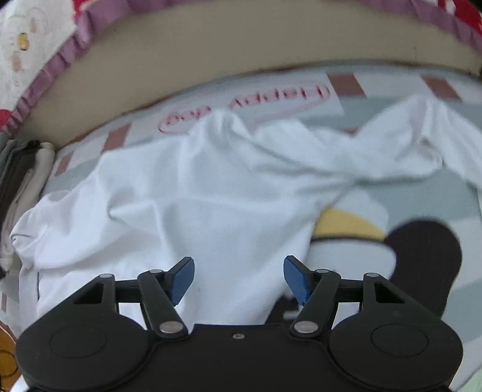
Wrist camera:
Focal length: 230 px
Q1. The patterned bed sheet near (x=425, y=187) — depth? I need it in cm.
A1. 18.6 cm

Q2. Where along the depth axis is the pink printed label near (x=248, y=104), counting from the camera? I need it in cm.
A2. 32.1 cm

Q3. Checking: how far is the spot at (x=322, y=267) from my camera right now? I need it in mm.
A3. 185 mm

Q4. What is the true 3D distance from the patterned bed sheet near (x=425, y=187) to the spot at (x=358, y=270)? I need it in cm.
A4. 12.2 cm

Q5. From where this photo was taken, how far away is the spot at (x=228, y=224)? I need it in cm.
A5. 20.7 cm

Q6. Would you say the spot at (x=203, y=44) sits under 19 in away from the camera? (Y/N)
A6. Y

